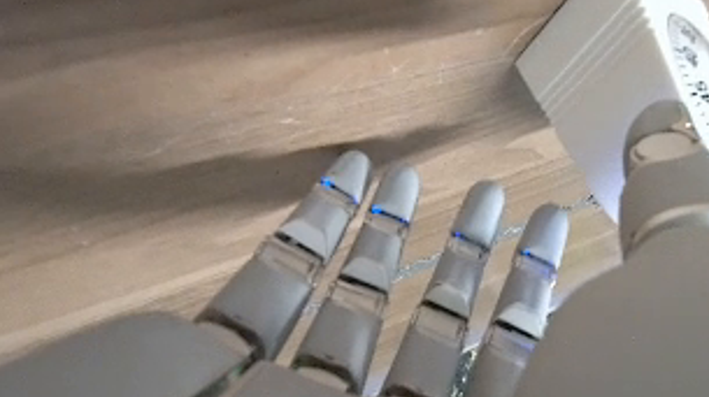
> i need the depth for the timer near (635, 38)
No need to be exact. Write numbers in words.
Fifteen centimetres.
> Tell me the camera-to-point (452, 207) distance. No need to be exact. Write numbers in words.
Twenty-seven centimetres.
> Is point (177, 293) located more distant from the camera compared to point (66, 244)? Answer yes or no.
Yes.
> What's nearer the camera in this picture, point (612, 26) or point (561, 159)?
Point (612, 26).
